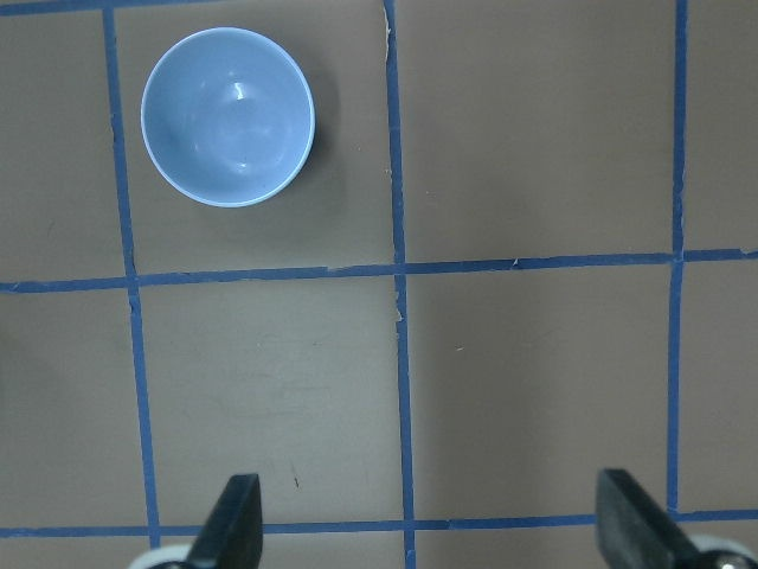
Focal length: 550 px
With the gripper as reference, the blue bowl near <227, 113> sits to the left.
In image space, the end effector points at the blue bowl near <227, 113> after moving up.
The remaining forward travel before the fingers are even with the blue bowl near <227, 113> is 32.5 centimetres.
